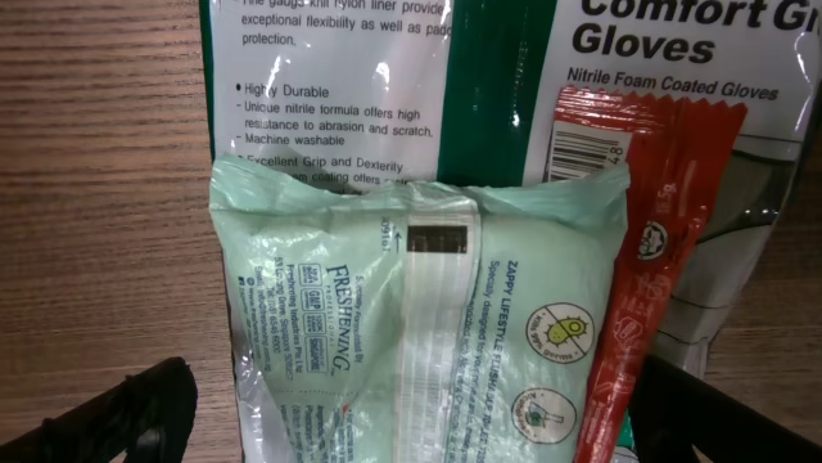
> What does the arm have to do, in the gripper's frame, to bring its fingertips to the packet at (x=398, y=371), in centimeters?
0.2 left, 0.9 up and 0.6 back
